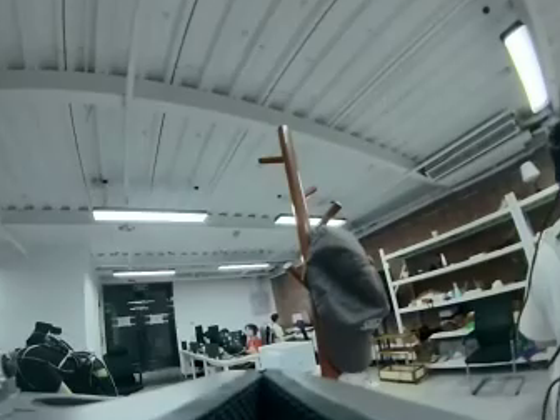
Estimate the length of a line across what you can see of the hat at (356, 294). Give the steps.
True size ≈ 12.0 cm
Opposite edges: (314, 304), (384, 289)
Apparent size = √((384 - 314)² + (304 - 289)²) = 72 px
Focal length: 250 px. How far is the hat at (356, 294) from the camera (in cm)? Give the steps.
Distance = focal length · true size / apparent size = 250 · 12.0 / 72 = 41.7 cm
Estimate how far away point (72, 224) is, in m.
2.782
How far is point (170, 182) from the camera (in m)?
2.693
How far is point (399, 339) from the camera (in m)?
3.309
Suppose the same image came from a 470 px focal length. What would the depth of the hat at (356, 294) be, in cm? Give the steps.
Distance = focal length · true size / apparent size = 470 · 12.0 / 72 = 78.3 cm
